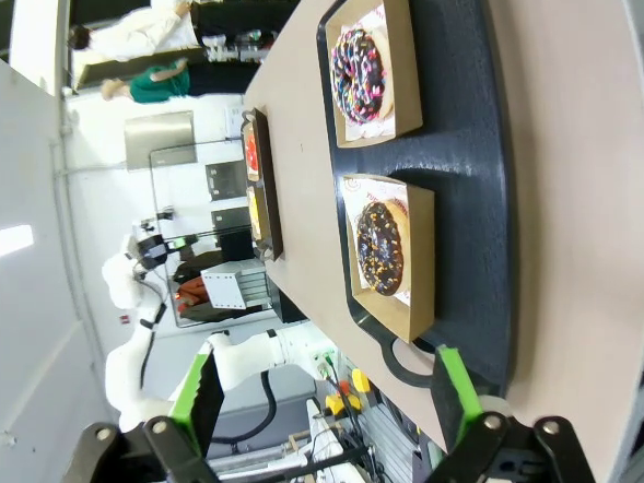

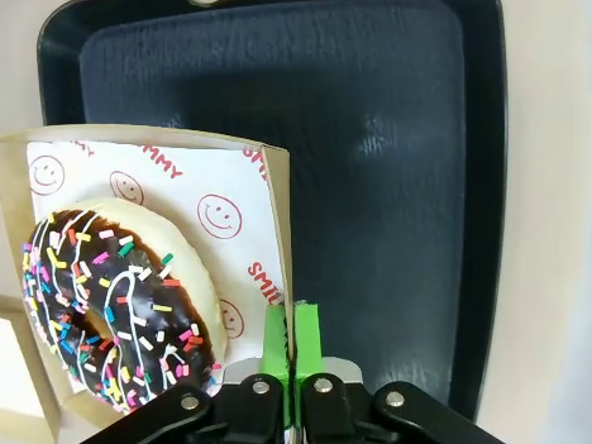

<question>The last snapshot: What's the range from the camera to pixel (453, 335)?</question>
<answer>12.5 inches</answer>
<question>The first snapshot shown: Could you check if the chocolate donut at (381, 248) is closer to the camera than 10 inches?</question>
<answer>Nope</answer>
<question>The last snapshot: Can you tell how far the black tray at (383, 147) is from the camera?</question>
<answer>11.0 inches</answer>
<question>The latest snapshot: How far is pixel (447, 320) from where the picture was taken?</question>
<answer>12.3 inches</answer>
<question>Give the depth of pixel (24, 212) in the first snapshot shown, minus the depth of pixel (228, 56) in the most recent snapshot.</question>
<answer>91.1 inches</answer>
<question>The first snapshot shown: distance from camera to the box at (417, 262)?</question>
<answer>13.1 inches</answer>
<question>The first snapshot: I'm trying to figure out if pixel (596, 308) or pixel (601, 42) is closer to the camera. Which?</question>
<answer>Pixel (601, 42)</answer>
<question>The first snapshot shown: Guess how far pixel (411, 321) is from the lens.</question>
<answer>13.5 inches</answer>
